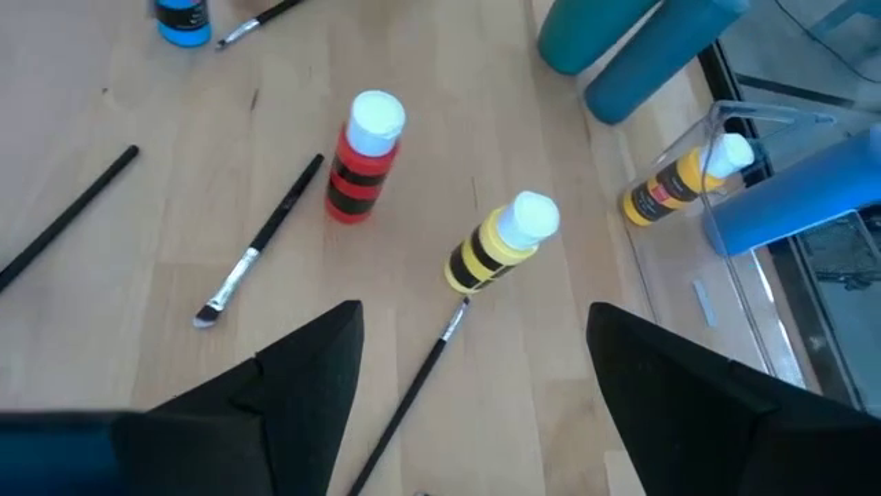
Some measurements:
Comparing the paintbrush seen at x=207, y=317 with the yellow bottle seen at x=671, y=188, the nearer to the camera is the paintbrush.
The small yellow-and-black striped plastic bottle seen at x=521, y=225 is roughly 31 millimetres across.
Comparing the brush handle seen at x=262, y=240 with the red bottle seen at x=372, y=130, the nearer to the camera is the red bottle.
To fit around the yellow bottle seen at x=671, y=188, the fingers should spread 31 millimetres.
